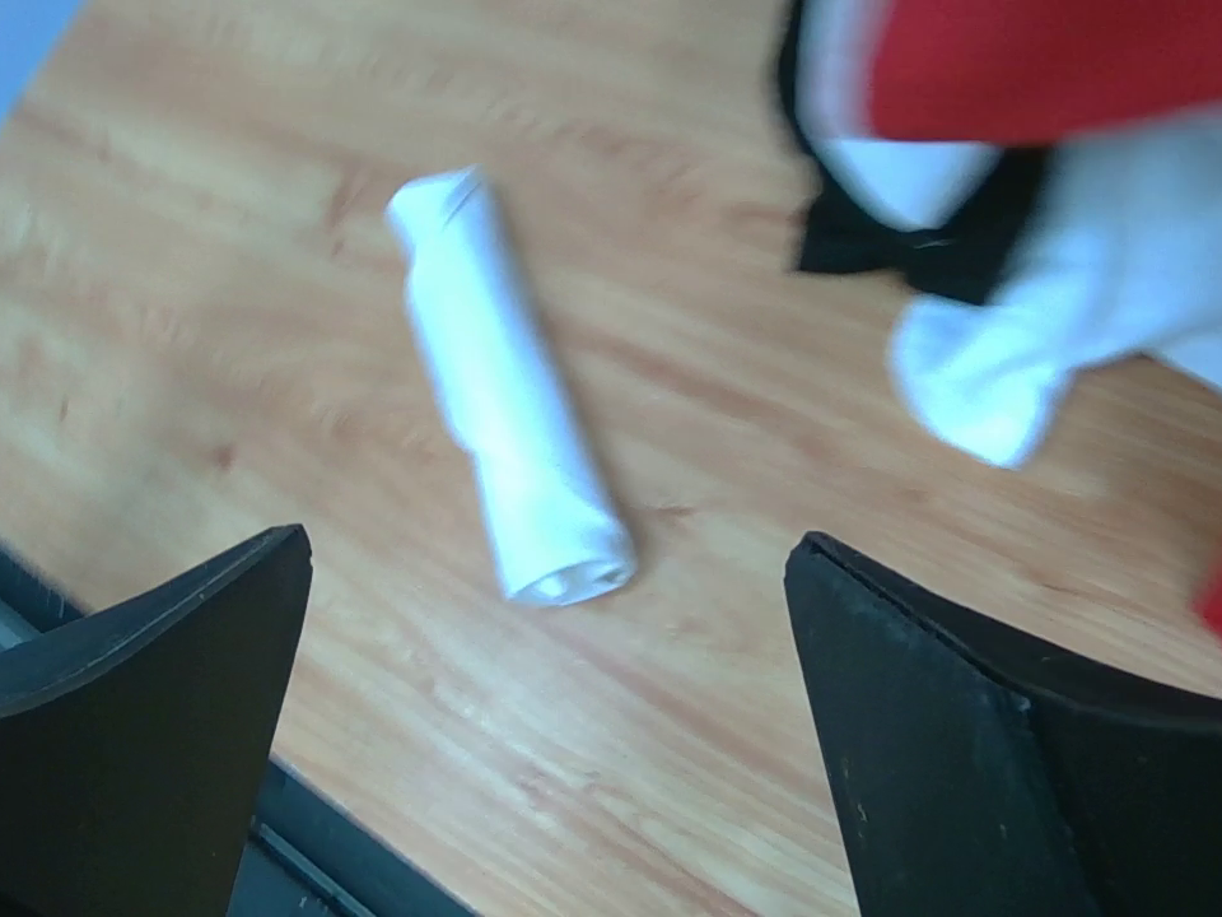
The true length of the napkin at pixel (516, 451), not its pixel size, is 24.5 cm.
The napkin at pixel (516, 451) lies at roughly 39.9 cm from the camera.
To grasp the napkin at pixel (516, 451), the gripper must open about 6.6 cm.
